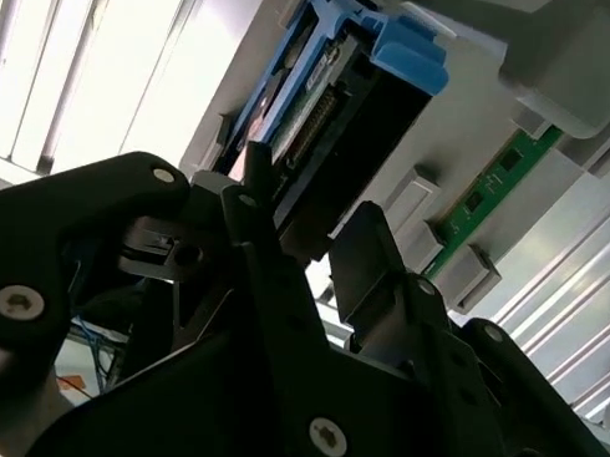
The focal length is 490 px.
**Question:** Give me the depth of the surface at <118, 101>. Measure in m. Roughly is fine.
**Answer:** About 0.27 metres.

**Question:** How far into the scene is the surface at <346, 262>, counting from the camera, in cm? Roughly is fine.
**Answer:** About 15 centimetres.

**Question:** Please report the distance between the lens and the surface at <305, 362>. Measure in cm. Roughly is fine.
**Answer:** About 8 centimetres.

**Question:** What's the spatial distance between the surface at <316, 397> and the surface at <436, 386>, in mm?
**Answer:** About 26 millimetres.

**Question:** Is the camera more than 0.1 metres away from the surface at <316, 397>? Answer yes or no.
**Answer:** No.

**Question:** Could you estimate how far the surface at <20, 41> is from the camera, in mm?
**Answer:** About 247 millimetres.

